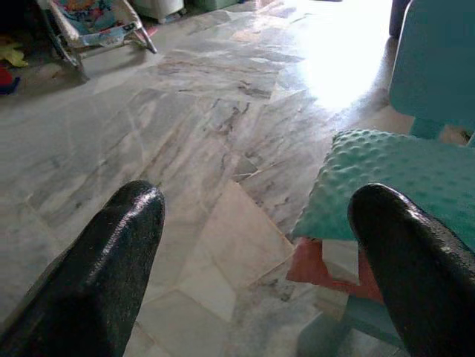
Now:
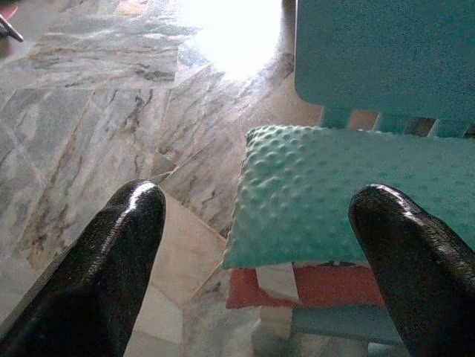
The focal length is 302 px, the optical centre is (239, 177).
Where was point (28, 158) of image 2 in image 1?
[139, 141]
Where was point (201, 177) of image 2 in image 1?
[278, 184]
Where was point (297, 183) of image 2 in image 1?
[377, 173]
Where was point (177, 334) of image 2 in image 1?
[229, 314]
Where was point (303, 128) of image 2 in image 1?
[390, 133]
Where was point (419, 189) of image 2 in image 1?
out of view
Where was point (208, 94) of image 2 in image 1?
[298, 114]
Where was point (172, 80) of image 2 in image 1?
[268, 98]
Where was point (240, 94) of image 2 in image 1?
[329, 118]
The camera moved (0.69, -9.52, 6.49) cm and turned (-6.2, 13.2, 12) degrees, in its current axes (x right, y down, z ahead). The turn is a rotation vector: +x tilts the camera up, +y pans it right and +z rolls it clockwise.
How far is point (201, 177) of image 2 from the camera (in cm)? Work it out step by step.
In image 1: (278, 184)
Lens distortion: small
Corrected for the turn = (278, 184) rotated by (6.2, -13.2, -12) degrees = (206, 150)
Disparity in y = 150 - 177 = -27 px
Pixels from centre = 150 - 177 = -27 px
Depth = (focal length · move down - pixels from centre · move ahead) / disparity = (302 · (-9.52) - (-27) · 6.49) / (-27) = (-2875.04 - (-175.23)) / (-27) = -2699.81 / (-27) = 100.0 cm
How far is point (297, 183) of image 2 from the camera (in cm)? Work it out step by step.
In image 1: (377, 173)
Lens distortion: small
Corrected for the turn = (377, 173) rotated by (6.2, -13.2, -12) degrees = (294, 122)
Disparity in y = 122 - 183 = -61 px
Pixels from centre = 122 - 177 = -55 px
Depth = (focal length · move down - pixels from centre · move ahead) / disparity = (302 · (-9.52) - (-55) · 6.49) / (-61) = (-2875.04 - (-356.95)) / (-61) = -2518.09 / (-61) = 41.3 cm
